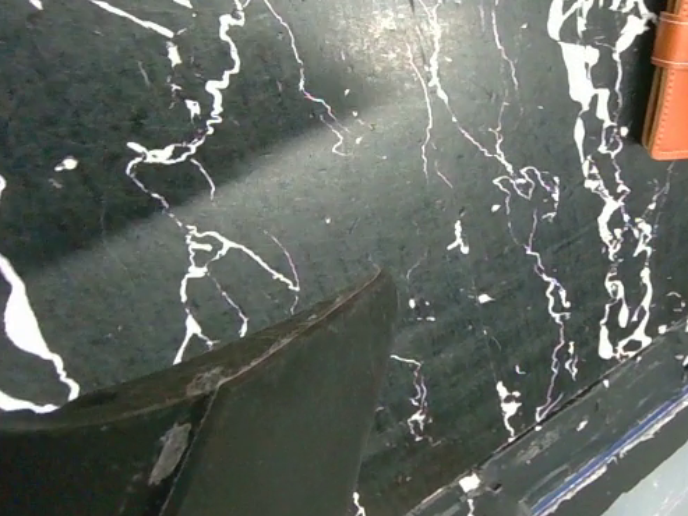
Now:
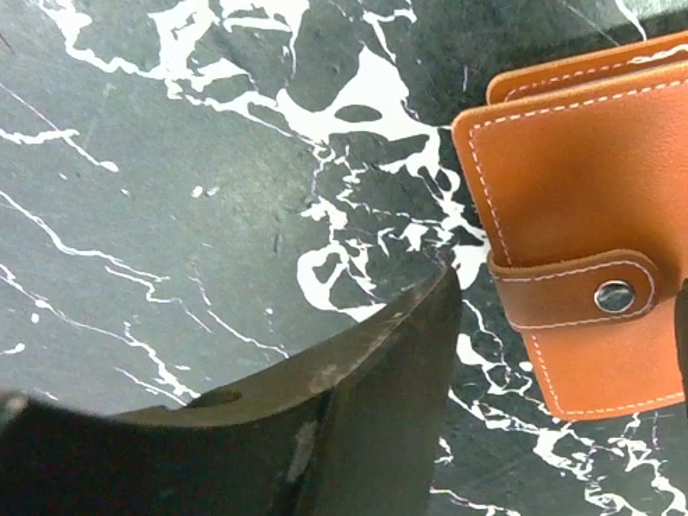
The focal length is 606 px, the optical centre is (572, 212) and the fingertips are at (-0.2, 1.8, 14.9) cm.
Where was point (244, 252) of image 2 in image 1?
out of view
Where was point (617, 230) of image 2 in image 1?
out of view
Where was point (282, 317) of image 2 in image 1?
[528, 34]
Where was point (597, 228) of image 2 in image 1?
out of view
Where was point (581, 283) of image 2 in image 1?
out of view
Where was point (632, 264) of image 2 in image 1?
out of view
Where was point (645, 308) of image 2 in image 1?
out of view
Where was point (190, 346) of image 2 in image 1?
[464, 39]
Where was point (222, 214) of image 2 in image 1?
out of view
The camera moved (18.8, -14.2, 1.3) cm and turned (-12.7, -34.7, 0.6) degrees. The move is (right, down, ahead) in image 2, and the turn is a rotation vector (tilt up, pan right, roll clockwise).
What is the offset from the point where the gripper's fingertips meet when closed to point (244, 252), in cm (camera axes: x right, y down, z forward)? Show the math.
In image 1: out of view, so can't triangulate
Depth by eye: about 15.0 cm
Right of the camera = (x - centre x) * depth / focal length = (244 - 572) * 15.0 / 606 = -8.1 cm
Down from the camera = (y - centre y) * depth / focal length = (252 - 212) * 15.0 / 606 = 1.0 cm
From the fingertips = (right, down, depth) - fingertips = (-8.1, 1.0, 15.0) - (-0.2, 1.8, 14.9) = (-7.9, -0.8, 0.1) cm
Is that point where the fingertips would close? no
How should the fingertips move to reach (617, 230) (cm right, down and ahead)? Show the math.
In image 1: out of view, so can't triangulate
Depth by eye: about 13.9 cm
Right of the camera = (x - centre x) * depth / focal length = (617 - 572) * 13.9 / 606 = 1.0 cm
Down from the camera = (y - centre y) * depth / focal length = (230 - 212) * 13.9 / 606 = 0.4 cm
From the fingertips = (right, down, depth) - fingertips = (1.0, 0.4, 13.9) - (-0.2, 1.8, 14.9) = (1.2, -1.4, -1.0) cm
Is that point where the fingertips would close? maybe
